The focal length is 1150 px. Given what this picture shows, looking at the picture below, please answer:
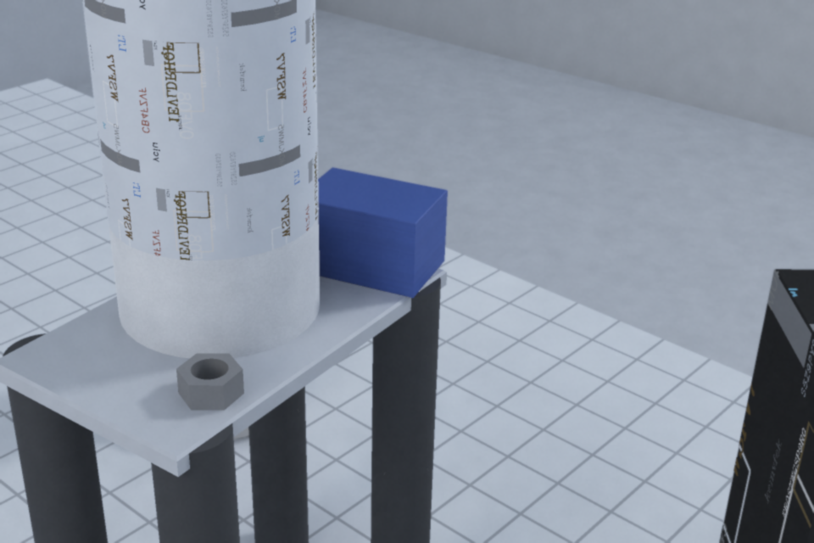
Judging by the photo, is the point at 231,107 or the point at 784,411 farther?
the point at 784,411

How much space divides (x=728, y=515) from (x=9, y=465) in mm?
385

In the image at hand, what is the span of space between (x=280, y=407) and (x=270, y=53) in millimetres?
212

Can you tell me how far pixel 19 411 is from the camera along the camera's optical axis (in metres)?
0.411

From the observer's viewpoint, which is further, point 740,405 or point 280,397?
point 740,405

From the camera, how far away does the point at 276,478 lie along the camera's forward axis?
1.806 feet

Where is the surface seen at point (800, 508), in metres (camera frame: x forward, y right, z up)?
(0.458, 0.156, -0.094)

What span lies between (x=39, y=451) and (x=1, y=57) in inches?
115.92

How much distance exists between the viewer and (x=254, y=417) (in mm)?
389

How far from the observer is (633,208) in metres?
2.716

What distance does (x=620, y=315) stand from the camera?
7.503 ft

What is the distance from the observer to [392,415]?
1.582 feet

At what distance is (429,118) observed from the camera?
318.8cm

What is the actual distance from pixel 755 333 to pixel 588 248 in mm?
439

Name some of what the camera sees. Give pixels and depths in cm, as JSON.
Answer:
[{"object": "block", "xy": [380, 231], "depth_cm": 44.3}]

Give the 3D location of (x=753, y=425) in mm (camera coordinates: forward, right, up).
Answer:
(519, 156, -69)

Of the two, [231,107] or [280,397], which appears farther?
[280,397]

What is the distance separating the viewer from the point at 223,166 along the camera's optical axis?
1.231 ft
